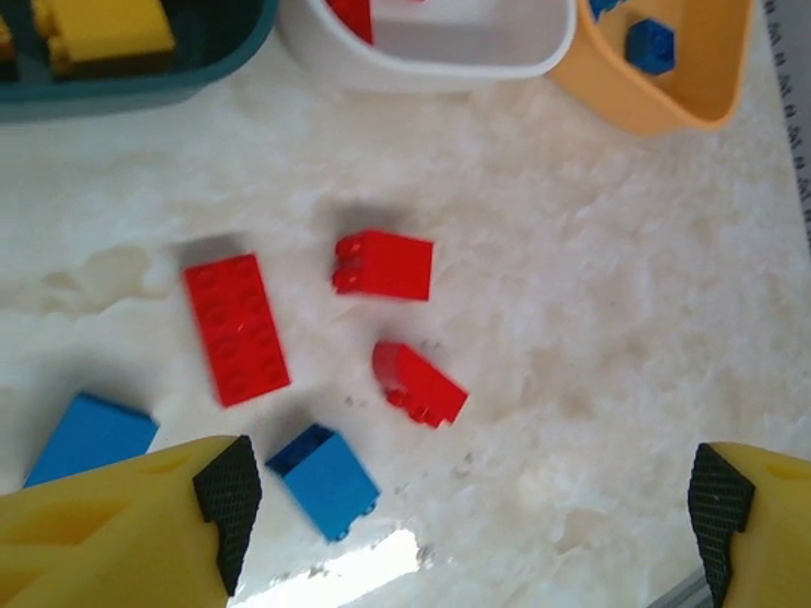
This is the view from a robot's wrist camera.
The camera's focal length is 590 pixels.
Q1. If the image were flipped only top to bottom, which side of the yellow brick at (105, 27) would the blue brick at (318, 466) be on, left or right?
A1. right

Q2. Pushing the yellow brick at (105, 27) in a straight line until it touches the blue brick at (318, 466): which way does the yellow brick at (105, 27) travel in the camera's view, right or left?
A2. right

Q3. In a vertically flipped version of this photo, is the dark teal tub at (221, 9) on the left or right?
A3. left

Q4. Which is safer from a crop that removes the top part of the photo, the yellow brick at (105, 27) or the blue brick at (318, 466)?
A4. the blue brick

